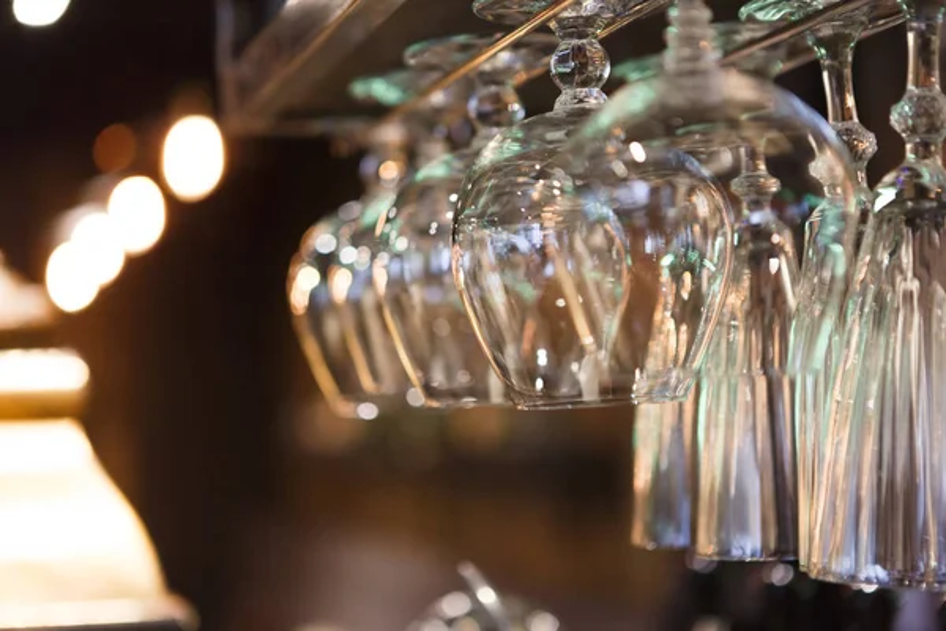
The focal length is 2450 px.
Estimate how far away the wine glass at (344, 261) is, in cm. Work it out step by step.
Edge pixels: (400, 122), (418, 403)
Physical size ≈ 13.7 cm
Size in the image = √((418 − 400)² + (403 − 122)²) = 282 px
Distance = focal length × physical size / size in the image = 2450 × 13.7 / 282 = 119.0 cm
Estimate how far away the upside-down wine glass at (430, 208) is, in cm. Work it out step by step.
Edge pixels: (479, 34), (427, 404)
Physical size ≈ 15.4 cm
Size in the image = √((479 − 427)² + (404 − 34)²) = 374 px
Distance = focal length × physical size / size in the image = 2450 × 15.4 / 374 = 100.9 cm
